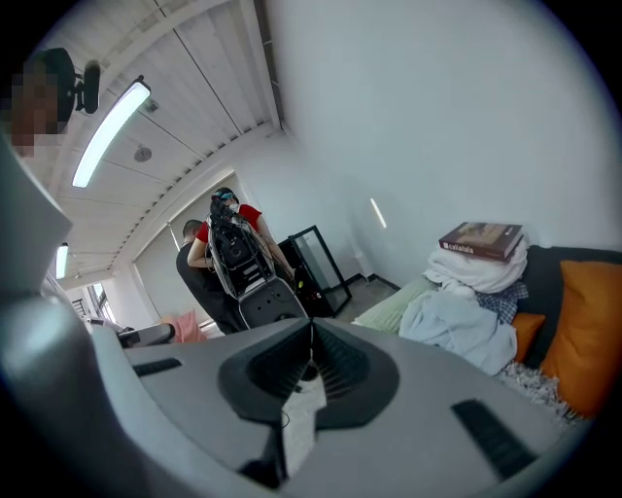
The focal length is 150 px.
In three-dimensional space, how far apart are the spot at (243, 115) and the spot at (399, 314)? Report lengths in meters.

2.665 meters.

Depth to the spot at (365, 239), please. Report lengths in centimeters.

158.2 centimeters.

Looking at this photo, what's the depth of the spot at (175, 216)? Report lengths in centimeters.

217.7 centimeters.

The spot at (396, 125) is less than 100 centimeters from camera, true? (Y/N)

Y.

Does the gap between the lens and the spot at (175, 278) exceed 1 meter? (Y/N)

Y.

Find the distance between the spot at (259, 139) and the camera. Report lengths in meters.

1.956 meters.

